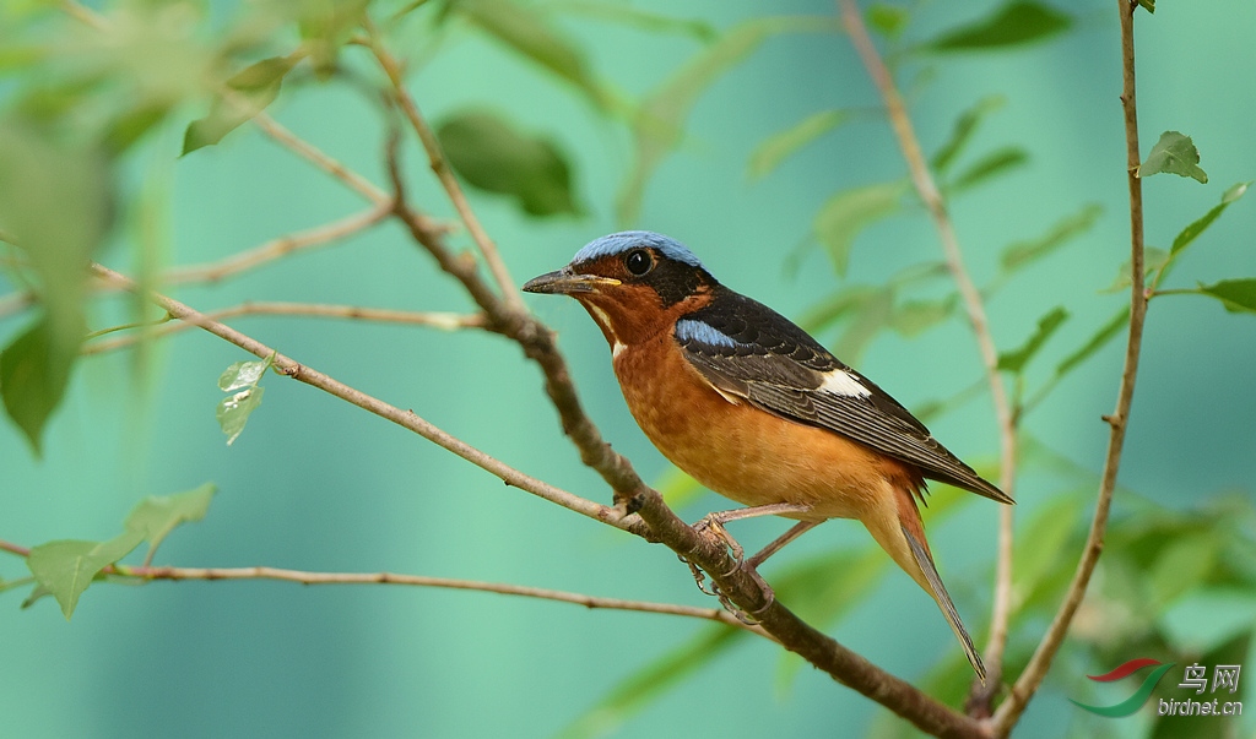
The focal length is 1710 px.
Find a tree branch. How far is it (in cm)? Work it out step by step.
Position in the image: (382, 408)
Endpoints: (92, 269), (638, 532)
Size in the image = √((638 − 92)² + (532 − 269)²) = 606 px
Real size ≈ 14.9 cm
Distance = focal length × real size ÷ size in the image = 1710 × 14.9 ÷ 606 = 42.0 cm
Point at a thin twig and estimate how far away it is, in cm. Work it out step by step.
Position in the image: (445, 585)
Endpoints: (113, 570), (767, 635)
Size in the image = √((767 − 113)² + (635 − 570)²) = 657 px
Real size ≈ 19.3 cm
Distance = focal length × real size ÷ size in the image = 1710 × 19.3 ÷ 657 = 50.2 cm
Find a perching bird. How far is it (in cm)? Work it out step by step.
Position in the image: (762, 405)
Endpoints: (577, 257), (984, 668)
Size in the image = √((984 − 577)² + (668 − 257)²) = 578 px
Real size ≈ 18.0 cm
Distance = focal length × real size ÷ size in the image = 1710 × 18.0 ÷ 578 = 53.3 cm
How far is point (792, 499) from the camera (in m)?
0.523
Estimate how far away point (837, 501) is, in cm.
53.0
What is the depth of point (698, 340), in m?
0.527
